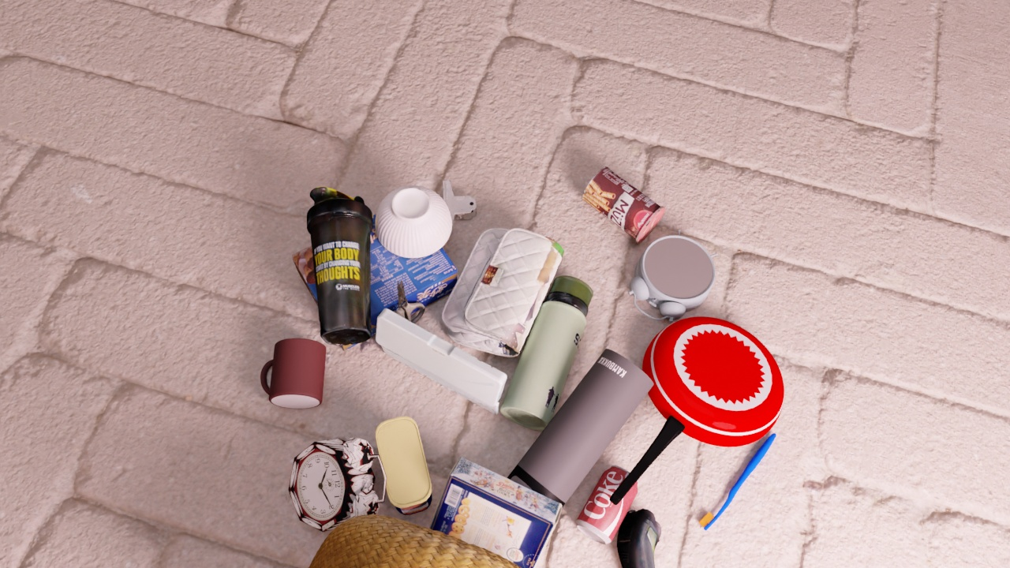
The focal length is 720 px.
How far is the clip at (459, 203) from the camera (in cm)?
119.5
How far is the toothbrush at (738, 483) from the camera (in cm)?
103.3
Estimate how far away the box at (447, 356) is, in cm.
102.0
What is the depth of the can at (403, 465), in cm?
97.8
